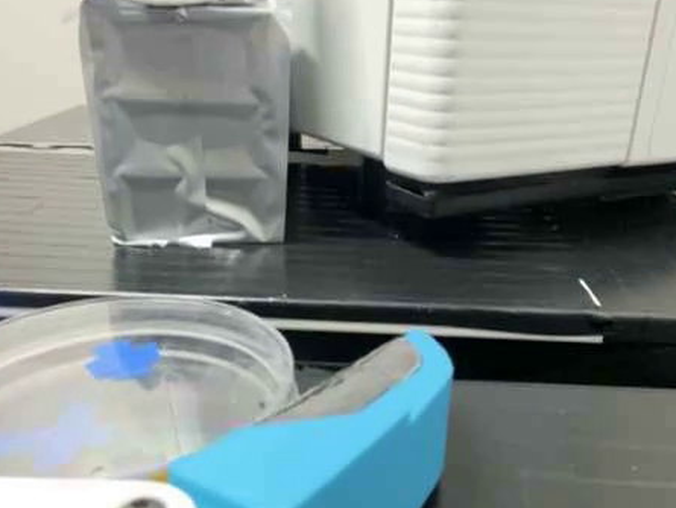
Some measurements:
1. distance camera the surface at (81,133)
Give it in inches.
24.6 in
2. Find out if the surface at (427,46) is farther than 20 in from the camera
No
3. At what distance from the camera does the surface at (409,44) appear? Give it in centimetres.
29.9 cm
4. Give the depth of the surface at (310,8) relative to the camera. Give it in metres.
0.373 m
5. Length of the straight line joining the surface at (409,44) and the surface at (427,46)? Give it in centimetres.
1.3 cm
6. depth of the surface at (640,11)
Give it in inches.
12.7 in
